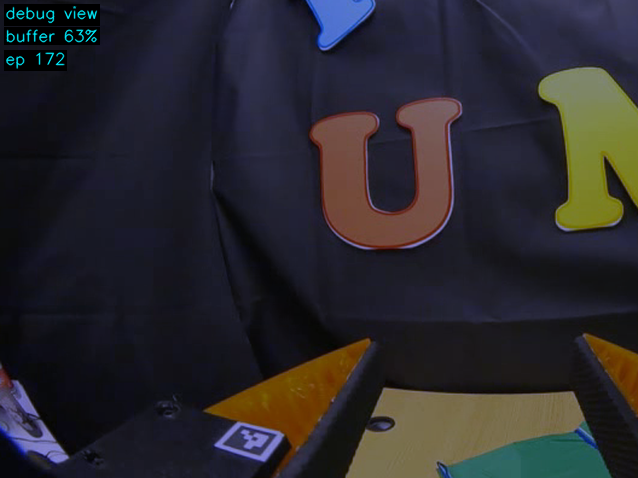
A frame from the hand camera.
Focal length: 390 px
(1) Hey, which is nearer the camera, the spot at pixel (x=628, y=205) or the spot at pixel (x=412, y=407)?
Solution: The spot at pixel (x=628, y=205).
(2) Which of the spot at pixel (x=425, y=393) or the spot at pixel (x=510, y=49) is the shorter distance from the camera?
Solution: The spot at pixel (x=510, y=49).
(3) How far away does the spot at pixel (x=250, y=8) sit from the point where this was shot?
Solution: 877 mm.
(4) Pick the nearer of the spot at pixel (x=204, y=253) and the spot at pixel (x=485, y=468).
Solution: The spot at pixel (x=485, y=468).
